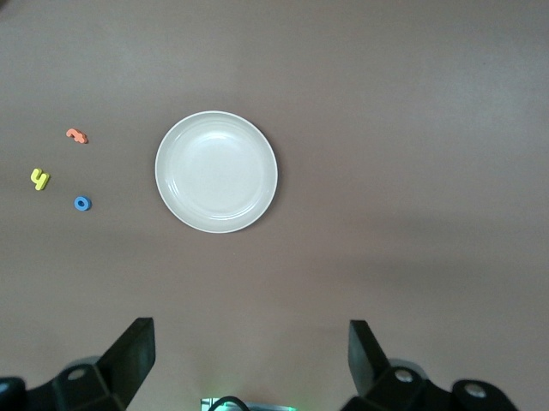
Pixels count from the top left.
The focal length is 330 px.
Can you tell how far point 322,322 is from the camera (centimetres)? 61.7 centimetres
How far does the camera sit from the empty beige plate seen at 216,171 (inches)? 21.7 inches
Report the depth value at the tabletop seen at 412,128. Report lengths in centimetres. 53.0 centimetres
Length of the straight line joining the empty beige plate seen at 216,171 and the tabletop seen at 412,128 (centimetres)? 32.5 centimetres
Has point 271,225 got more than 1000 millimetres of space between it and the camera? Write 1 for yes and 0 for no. 0
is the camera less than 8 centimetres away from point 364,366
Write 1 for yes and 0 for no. 0
